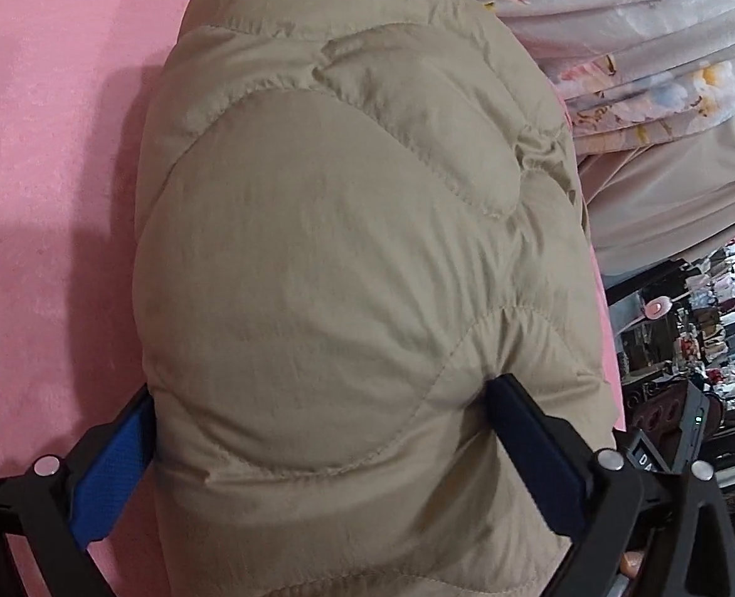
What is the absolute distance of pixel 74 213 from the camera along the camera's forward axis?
11.6 centimetres

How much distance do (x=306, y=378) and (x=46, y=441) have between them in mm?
100

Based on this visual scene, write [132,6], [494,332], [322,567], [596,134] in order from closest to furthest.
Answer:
[322,567] → [494,332] → [132,6] → [596,134]

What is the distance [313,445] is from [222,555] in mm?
44

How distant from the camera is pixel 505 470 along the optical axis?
101mm

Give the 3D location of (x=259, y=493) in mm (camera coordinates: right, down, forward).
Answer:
(-26, 50, 86)

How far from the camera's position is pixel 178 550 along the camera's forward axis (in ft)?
0.293

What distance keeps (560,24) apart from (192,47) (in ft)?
2.309

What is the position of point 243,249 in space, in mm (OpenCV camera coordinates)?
(-29, -11, 86)

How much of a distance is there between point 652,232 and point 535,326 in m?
1.095

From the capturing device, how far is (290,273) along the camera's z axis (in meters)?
0.085

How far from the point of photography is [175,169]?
3.59 inches

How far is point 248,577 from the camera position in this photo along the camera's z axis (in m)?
0.079

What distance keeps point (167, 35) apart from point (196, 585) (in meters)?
0.266

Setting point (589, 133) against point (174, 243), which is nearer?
point (174, 243)

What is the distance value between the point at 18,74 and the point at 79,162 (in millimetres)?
68

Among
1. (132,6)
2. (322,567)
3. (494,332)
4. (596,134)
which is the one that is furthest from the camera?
(596,134)

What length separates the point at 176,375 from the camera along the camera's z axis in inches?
3.46

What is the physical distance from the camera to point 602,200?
0.850m

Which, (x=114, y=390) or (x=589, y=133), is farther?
(x=589, y=133)

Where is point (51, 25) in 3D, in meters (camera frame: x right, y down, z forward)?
(-0.167, -0.146, 0.113)

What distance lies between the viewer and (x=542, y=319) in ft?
0.385

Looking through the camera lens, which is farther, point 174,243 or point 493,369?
point 493,369
